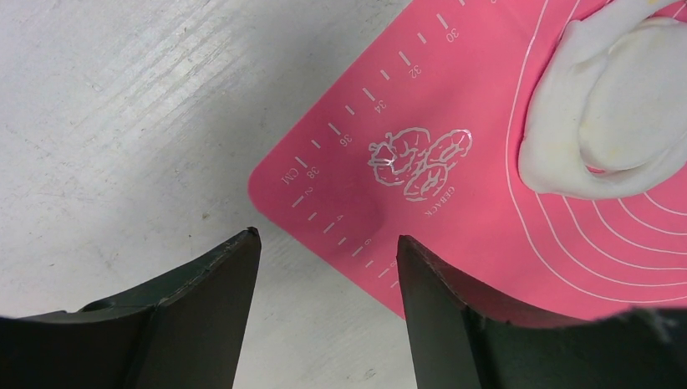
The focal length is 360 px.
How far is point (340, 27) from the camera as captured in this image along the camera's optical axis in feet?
0.429

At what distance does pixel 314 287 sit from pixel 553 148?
0.405ft

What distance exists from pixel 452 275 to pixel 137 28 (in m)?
0.127

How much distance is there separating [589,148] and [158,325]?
0.176 m

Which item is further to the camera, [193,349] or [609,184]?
[609,184]

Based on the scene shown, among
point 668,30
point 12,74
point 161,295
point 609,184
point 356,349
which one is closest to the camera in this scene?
point 161,295

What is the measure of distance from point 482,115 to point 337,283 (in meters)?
0.100

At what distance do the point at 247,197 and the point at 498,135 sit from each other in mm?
111

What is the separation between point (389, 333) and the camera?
0.633ft

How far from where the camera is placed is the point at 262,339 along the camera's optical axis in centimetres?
18.0

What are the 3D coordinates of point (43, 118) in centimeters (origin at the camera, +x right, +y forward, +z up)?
(-10.6, 12.5, 2.7)

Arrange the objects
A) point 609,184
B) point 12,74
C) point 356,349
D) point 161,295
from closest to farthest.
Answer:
point 161,295
point 12,74
point 609,184
point 356,349

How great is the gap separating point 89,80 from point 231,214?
0.069 metres

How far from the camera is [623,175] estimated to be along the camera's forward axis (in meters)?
0.169

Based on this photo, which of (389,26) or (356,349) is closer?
(389,26)

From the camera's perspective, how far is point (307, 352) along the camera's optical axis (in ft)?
0.618

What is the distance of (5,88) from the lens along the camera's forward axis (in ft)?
0.392

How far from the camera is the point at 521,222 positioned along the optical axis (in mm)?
178

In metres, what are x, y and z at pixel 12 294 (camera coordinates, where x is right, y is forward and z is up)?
(-0.139, 0.147, -0.042)

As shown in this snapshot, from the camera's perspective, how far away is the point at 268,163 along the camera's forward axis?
14.6 centimetres

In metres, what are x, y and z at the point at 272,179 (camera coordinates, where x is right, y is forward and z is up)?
(-0.029, 0.148, 0.006)

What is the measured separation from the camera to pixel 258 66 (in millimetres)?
131

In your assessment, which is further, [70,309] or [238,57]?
[70,309]
